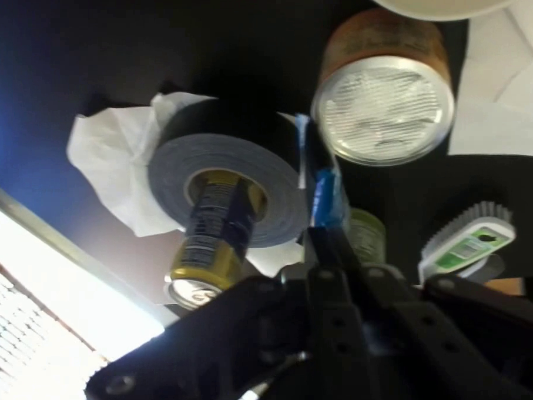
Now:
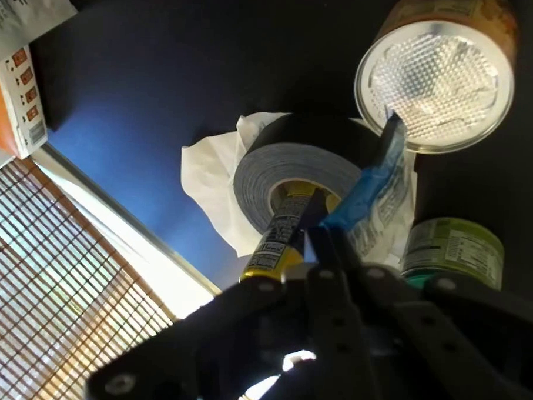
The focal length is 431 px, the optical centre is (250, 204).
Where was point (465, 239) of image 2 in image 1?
[362, 228]
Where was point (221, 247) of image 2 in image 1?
[103, 219]
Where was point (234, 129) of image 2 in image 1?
[145, 104]
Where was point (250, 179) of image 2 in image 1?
[169, 163]
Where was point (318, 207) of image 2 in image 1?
[244, 199]
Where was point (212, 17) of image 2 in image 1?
out of view
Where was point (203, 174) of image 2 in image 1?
[98, 146]
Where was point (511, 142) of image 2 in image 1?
hidden
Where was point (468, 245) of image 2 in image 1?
[365, 233]
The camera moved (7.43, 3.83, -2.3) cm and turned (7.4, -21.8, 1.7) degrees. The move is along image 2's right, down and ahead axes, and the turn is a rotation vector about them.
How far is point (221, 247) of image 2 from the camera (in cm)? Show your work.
Match in image 1: (103, 219)
Lens distortion: small
With the camera's turn undone = (103, 219) rotated by (-7.4, 21.8, -1.7) degrees = (273, 275)
Shift in x = 273 − 221 = 52 px
Pixels from centre = 273 − 250 = 23 px
Depth = (focal length × move right − pixels from centre × move ahead) ÷ shift = (431 × 7.43 − 23 × (-2.3)) ÷ 52 = (3202.33 − (-52.9)) ÷ 52 = 3255.23 ÷ 52 = 62.6 cm
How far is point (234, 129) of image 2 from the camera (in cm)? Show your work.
Match in image 1: (145, 104)
Lens distortion: small
With the camera's turn undone = (145, 104) rotated by (-7.4, 21.8, -1.7) degrees = (310, 164)
Shift in x = 310 − 234 = 76 px
Pixels from centre = 310 − 250 = 60 px
Depth = (focal length × move right − pixels from centre × move ahead) ÷ shift = (431 × 7.43 − 60 × (-2.3)) ÷ 76 = (3202.33 − (-138)) ÷ 76 = 3340.33 ÷ 76 = 44.0 cm
